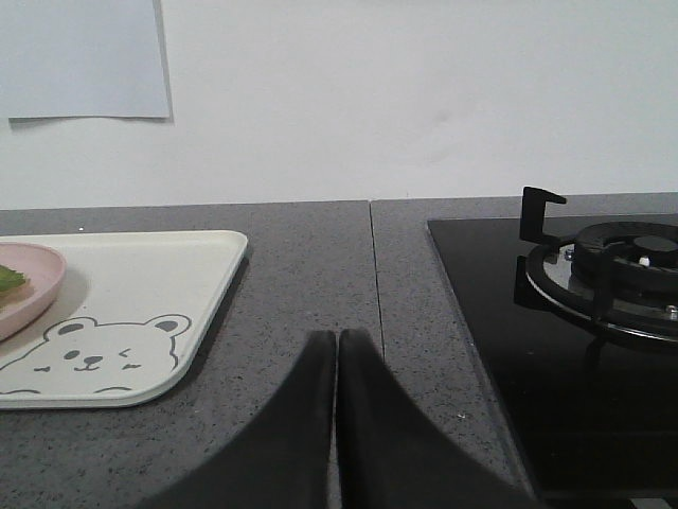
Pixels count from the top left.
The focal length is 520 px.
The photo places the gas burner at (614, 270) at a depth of 0.38 m.
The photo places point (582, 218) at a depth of 0.58 m.
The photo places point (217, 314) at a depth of 0.40 m.
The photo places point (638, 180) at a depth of 0.67 m.
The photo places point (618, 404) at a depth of 0.29 m.
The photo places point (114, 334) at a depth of 0.38 m.
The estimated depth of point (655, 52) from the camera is 0.61 m.
